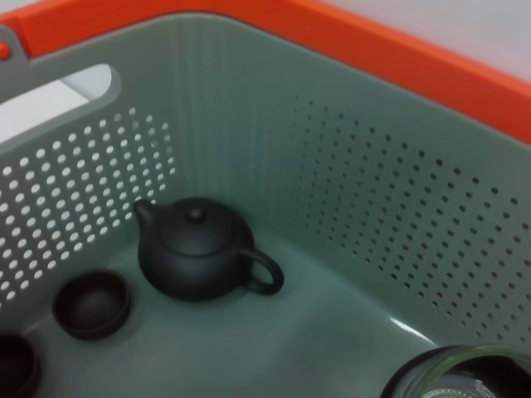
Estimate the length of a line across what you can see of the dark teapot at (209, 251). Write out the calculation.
True size ≈ 7.2 cm
Edge pixels: (207, 199), (211, 299)
Size in the image = √((211 - 207)² + (299 - 199)²) = 100 px
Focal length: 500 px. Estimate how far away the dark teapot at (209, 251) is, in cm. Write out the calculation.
Depth = focal length × true size / size in the image = 500 × 7.2 / 100 = 36.0 cm
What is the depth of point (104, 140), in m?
0.316
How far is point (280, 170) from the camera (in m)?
0.350
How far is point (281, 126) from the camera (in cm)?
32.6
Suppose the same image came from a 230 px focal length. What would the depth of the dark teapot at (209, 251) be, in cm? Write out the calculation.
Depth = focal length × true size / size in the image = 230 × 7.2 / 100 = 16.6 cm
